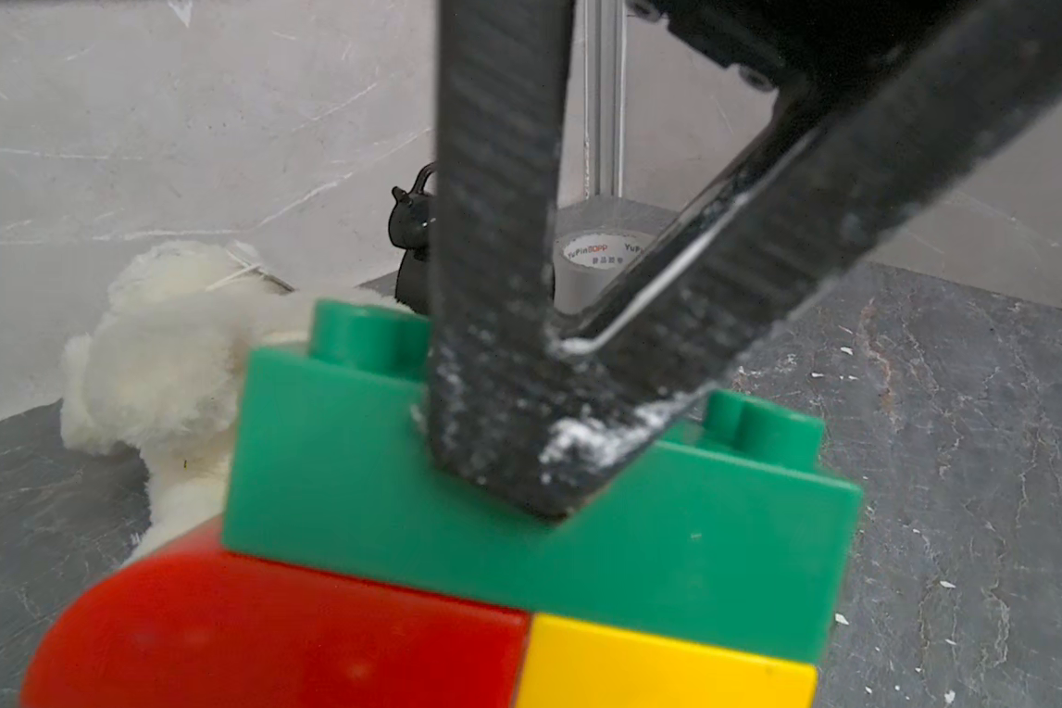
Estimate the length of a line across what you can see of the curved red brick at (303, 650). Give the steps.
Real span ≈ 4.5 cm
Opposite edges: (70, 607), (515, 689)
Apparent span = √((515 − 70)² + (689 − 607)²) = 452 px
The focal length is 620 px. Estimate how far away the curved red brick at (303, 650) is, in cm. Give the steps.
Depth = focal length × real span ÷ apparent span = 620 × 4.5 ÷ 452 = 6.2 cm
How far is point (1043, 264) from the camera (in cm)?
57.3
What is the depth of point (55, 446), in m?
0.373
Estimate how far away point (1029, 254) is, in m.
0.576
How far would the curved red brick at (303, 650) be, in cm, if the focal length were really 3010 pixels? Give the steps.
Depth = focal length × real span ÷ apparent span = 3010 × 4.5 ÷ 452 = 30.0 cm
